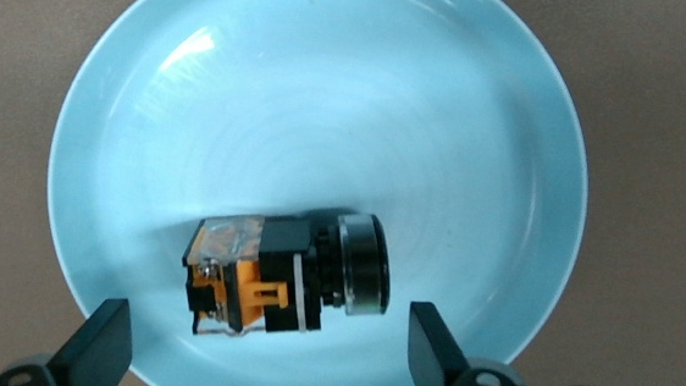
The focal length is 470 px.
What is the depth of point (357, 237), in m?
0.159
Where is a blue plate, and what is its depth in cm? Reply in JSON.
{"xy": [393, 70], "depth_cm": 16.4}
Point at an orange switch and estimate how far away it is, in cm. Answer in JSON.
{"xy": [286, 273], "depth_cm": 15.0}
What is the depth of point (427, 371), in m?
0.128
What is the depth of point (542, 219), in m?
0.171
